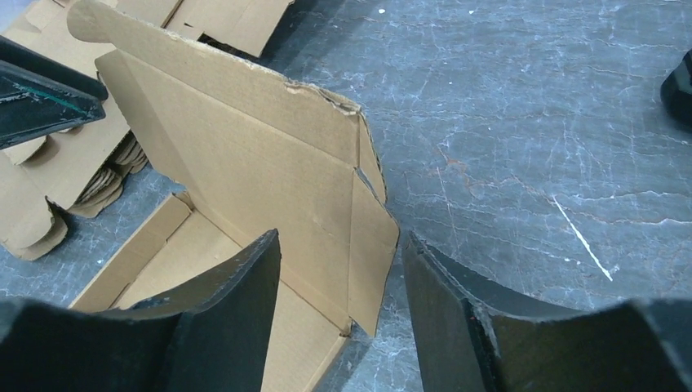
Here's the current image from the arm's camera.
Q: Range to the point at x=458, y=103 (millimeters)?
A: 321 mm
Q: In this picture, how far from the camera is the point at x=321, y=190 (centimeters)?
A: 16.5 cm
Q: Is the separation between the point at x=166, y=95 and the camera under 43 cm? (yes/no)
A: Yes
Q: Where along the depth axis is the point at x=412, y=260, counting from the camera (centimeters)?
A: 12.9 cm
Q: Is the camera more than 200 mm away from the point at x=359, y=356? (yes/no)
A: Yes
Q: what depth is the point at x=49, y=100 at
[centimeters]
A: 21.7 cm
